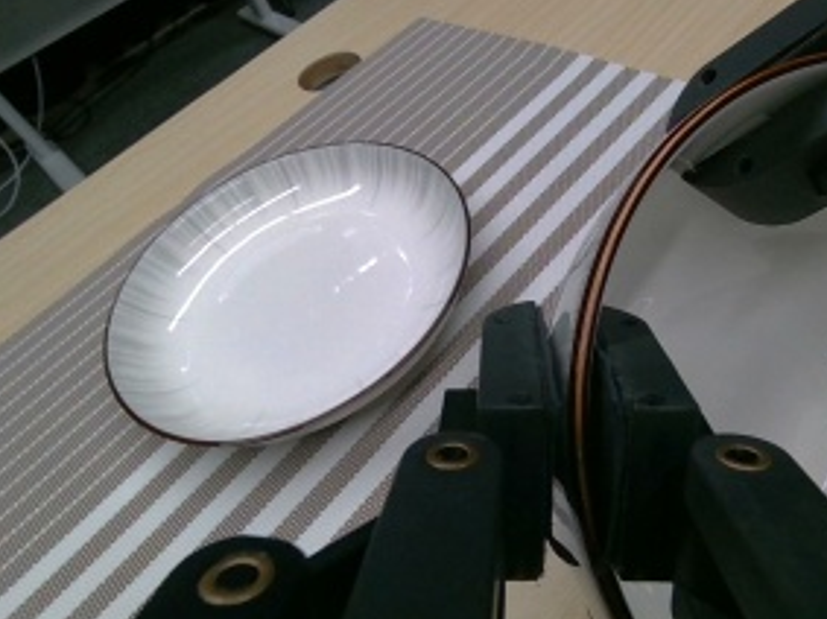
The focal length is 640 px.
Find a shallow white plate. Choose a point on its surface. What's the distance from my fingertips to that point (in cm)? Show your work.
Where the fingertips would meet: at (559, 369), depth ~ 11.4 cm
Shallow white plate: at (284, 305), depth ~ 32.0 cm
Ahead = object depth - fingertip depth = 32.0 - 11.4 = 20.6 cm
Right of the fingertips ~ -12.1 cm
Down from the fingertips ~ -1.9 cm
Distance = sqrt(ahead**2 + right**2 + down**2) = sqrt(20.6**2 + (-12.1)**2 + (-1.9)**2) = 24.0 cm
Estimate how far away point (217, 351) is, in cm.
31.0
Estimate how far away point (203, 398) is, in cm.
28.9
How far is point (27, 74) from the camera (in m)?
1.706
